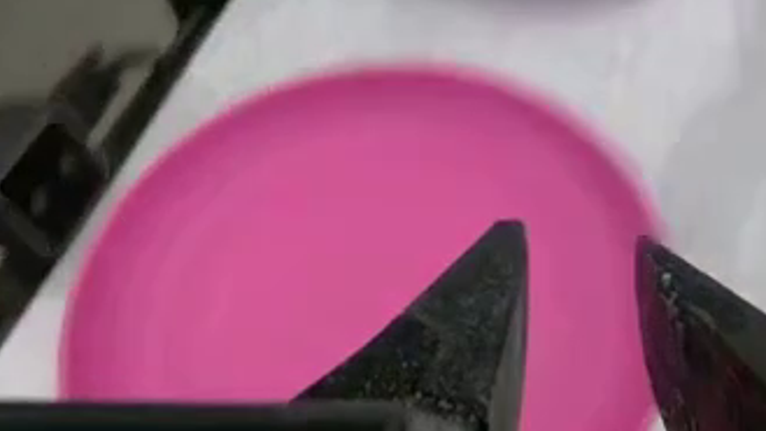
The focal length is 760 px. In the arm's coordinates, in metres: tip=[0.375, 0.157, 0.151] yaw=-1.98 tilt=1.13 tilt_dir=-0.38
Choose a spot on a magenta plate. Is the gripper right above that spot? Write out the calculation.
Magenta plate: at (357, 266)
Going straight down, the gripper lands: below the picture
Gap right in the picture ~ -0.070 m
Gap up in the picture ~ 0.088 m
Picture right, in the arm's axes = (cos(yaw), sin(yaw)) = (cos(-1.98), sin(-1.98)) = (-0.398, -0.917)
Picture up, in the arm's axes = (-sin(yaw), cos(yaw)) = (0.917, -0.398)
Move = gap right * picture right + gap up * picture up = -0.070 * (-0.398, -0.917) + 0.088 * (0.917, -0.398) = (0.109, 0.029) m
New position = tip + move = (0.375, 0.157) + (0.109, 0.029) = (0.484, 0.186) m
Length of the move = sqrt(0.109**2 + 0.029**2) = 0.113 m
Lined up (within 0.02 m)? 0.113 >= 0.02, so no
